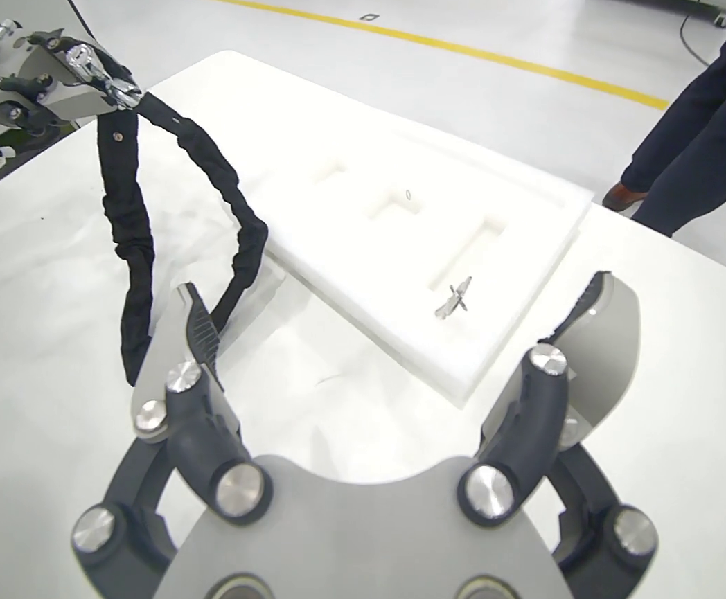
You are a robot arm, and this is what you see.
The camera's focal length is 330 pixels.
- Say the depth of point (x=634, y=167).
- Estimated at 91.1 cm.
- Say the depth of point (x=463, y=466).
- Estimated at 6.5 cm.
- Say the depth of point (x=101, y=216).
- Estimated at 41.9 cm.
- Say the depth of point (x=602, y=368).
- Estimated at 8.0 cm.
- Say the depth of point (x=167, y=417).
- Estimated at 8.4 cm.
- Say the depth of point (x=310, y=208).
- Estimated at 31.7 cm.
